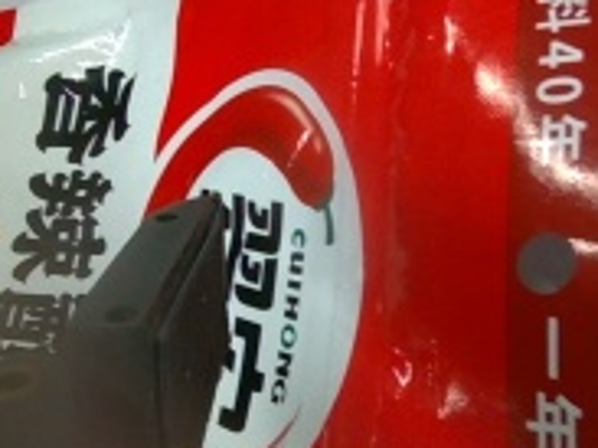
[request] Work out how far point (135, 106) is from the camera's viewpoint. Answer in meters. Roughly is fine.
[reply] 0.17 m.
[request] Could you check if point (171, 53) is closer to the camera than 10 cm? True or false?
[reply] False.
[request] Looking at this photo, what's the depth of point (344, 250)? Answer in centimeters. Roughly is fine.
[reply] 12 cm.
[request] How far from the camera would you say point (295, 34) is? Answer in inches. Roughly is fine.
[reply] 6 in.
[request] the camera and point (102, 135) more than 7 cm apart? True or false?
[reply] True.
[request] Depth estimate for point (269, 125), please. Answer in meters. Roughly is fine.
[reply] 0.14 m.
